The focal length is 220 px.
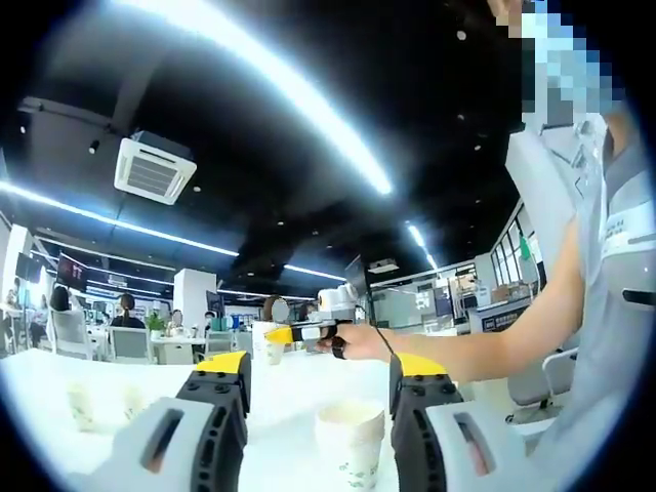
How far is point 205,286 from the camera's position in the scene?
5.304 meters

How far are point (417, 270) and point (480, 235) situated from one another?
2.153m

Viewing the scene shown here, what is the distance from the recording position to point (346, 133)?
1.816 metres

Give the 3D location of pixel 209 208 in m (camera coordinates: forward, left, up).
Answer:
(2.780, 1.692, 0.723)

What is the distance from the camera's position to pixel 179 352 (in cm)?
207.2

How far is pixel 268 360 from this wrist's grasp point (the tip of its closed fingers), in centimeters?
27.4

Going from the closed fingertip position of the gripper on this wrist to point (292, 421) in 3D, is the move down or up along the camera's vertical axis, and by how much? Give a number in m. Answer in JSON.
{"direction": "down", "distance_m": 0.290}

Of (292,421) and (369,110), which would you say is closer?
(292,421)

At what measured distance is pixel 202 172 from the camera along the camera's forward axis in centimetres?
211.4

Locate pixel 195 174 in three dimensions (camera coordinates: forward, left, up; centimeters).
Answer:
(210.9, 155.8, 99.7)

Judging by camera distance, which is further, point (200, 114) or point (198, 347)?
point (198, 347)

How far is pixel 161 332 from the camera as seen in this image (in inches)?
93.53

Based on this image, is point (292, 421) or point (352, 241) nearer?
point (292, 421)

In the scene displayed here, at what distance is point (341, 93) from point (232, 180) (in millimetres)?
1639

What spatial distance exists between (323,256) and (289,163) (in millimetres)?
3115

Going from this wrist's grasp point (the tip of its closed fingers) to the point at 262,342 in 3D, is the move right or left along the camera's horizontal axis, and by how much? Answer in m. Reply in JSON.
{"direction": "left", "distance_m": 0.109}

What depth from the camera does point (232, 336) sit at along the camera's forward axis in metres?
2.744

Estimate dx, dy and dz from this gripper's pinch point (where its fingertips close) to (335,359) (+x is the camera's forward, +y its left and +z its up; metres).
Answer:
(0.994, -0.059, -0.515)

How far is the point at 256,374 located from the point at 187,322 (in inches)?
198.47

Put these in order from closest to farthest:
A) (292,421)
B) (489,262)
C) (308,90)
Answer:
(292,421) → (308,90) → (489,262)

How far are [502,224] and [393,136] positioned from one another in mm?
4466

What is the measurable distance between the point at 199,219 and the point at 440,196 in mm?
3957

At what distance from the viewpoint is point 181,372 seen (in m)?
0.702

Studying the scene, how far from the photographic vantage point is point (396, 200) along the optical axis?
323.6 cm

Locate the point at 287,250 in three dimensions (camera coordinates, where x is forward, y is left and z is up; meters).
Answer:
(4.592, 0.815, 0.161)

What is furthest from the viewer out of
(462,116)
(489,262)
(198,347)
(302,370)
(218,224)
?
(489,262)

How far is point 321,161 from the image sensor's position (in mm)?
2332
